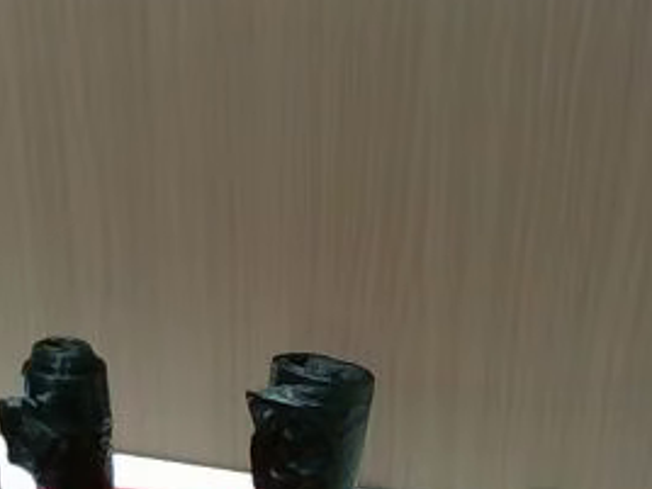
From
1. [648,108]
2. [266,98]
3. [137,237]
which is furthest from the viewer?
[137,237]

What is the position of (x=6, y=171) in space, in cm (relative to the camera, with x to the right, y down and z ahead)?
(-21.5, -4.9, 63.2)

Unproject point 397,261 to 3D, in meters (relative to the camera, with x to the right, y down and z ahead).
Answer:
(0.042, 0.011, 0.593)

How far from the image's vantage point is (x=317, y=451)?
407 millimetres

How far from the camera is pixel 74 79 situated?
1.986 feet

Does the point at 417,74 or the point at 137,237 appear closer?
the point at 417,74

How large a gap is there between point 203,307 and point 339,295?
92mm

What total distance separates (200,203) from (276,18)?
12.3cm

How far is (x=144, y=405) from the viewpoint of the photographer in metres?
0.66

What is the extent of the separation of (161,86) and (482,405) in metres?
0.28

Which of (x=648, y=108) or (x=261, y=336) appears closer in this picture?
(x=648, y=108)

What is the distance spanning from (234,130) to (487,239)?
165 millimetres

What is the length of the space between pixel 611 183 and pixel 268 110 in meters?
0.20

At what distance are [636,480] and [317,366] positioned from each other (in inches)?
11.04

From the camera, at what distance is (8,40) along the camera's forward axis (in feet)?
1.99

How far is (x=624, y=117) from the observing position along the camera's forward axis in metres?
0.54

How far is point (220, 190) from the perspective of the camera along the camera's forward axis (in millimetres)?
605

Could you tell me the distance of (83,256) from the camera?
63.6 cm

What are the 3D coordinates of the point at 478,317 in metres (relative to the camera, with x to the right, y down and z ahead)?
(0.091, 0.045, 0.593)

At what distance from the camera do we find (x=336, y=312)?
24.06 inches

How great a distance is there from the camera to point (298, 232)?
601mm

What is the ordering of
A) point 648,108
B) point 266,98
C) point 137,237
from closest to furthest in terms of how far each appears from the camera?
point 648,108 < point 266,98 < point 137,237

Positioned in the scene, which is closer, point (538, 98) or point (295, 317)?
point (538, 98)
